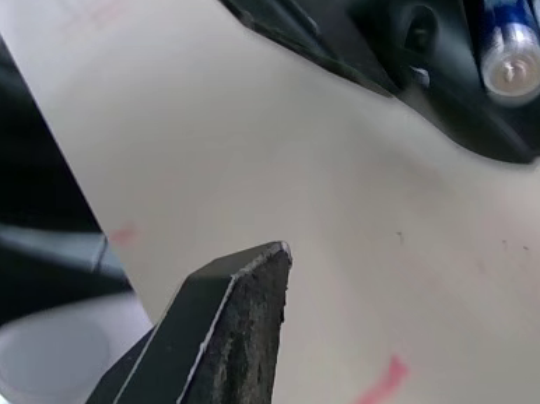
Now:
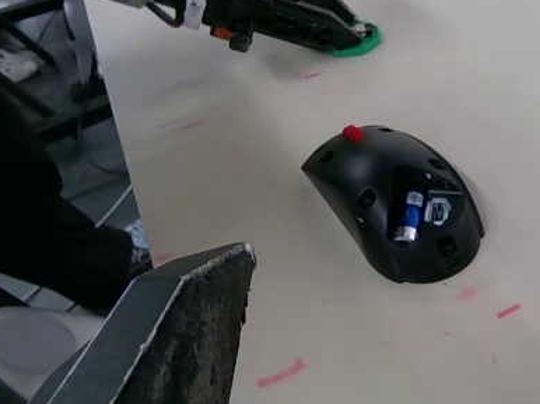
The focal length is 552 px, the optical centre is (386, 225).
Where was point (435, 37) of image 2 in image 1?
out of view
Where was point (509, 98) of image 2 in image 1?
out of view
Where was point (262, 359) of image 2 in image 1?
[329, 374]
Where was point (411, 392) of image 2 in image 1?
out of view
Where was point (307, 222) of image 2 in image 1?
[325, 105]
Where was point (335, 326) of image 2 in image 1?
[435, 277]
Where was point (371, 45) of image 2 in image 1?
out of view
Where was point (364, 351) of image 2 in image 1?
[506, 312]
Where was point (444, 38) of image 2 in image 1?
out of view
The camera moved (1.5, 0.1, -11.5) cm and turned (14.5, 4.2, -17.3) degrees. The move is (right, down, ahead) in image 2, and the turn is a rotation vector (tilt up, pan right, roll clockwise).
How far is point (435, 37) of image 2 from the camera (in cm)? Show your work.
In image 1: out of view, so can't triangulate
Depth: about 39.5 cm
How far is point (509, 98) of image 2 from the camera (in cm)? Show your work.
In image 1: out of view, so can't triangulate
Depth: about 33.4 cm
